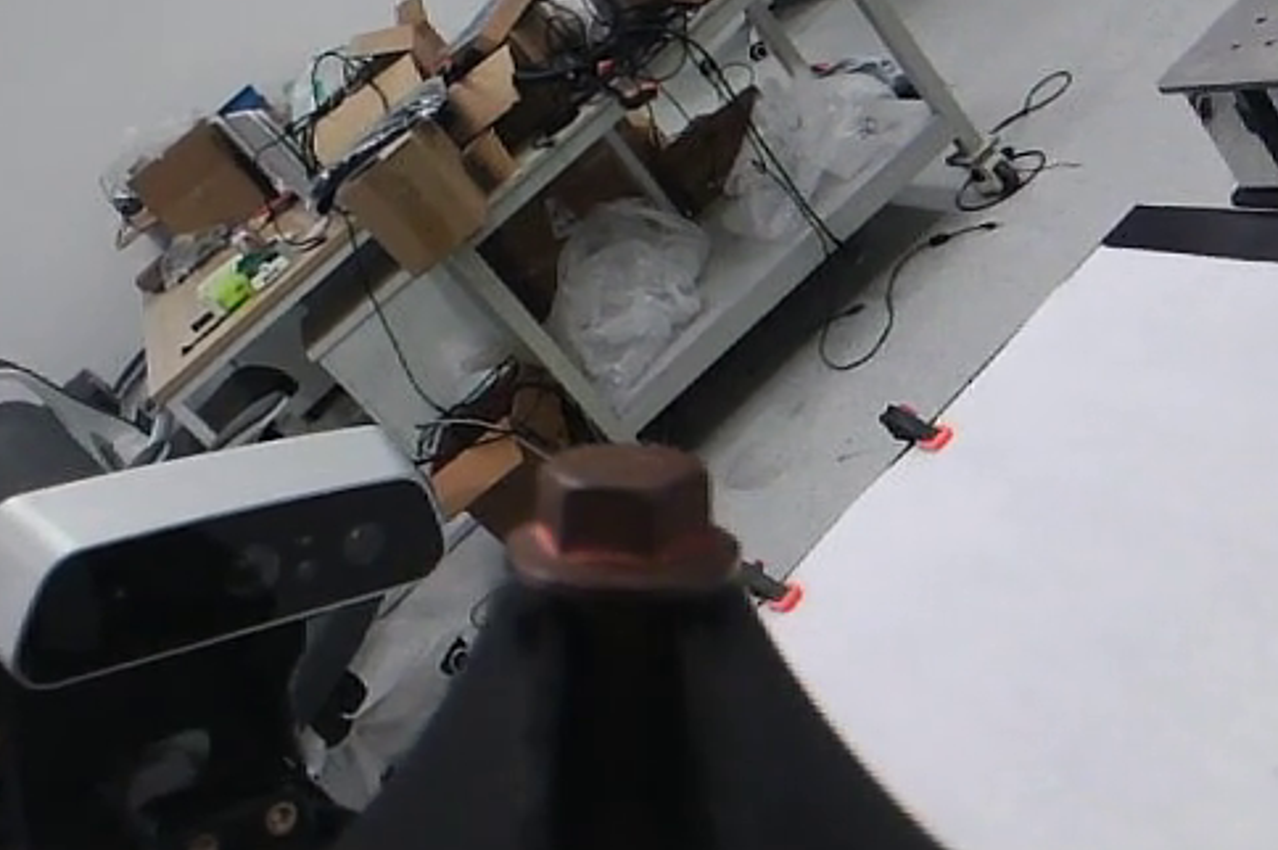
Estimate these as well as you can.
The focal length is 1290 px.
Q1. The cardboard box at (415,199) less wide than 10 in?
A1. Yes

